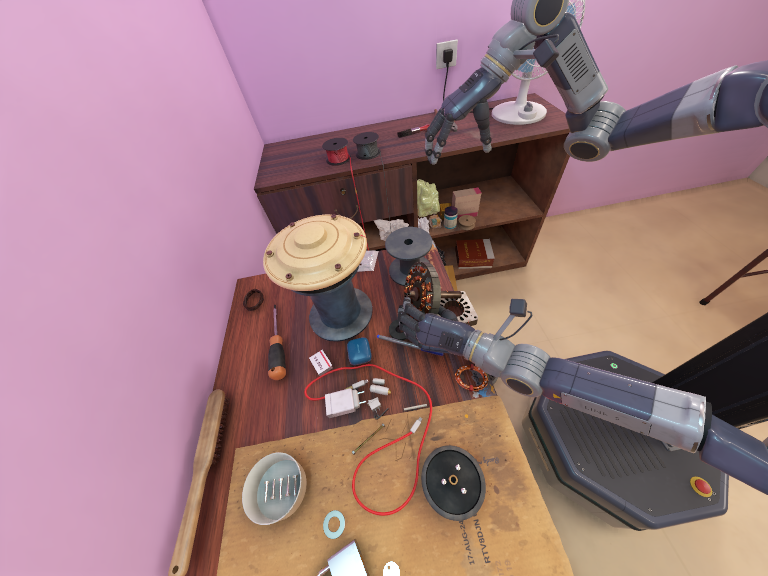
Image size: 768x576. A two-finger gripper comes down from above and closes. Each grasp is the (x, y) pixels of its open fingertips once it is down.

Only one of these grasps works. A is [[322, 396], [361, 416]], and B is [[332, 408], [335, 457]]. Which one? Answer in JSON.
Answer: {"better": "A", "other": "finger_hits_object"}

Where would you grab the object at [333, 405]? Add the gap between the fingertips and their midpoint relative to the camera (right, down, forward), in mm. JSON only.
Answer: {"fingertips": [[343, 387], [347, 419]], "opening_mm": 61, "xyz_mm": [-73, 219, 545]}

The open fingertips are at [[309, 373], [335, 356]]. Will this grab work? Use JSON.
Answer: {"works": true}

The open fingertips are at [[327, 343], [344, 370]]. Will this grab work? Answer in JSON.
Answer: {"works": false, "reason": "misses"}

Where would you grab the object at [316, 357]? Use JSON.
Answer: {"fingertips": [[309, 370], [334, 358]]}

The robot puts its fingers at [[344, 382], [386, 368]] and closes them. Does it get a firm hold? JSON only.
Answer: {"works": false, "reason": "misses"}

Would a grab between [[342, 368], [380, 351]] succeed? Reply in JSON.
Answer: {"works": true}

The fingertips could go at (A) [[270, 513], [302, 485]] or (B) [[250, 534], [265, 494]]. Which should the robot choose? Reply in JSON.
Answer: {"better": "B", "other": "finger_hits_object"}

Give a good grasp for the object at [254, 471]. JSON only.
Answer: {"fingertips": [[243, 480], [268, 486]]}

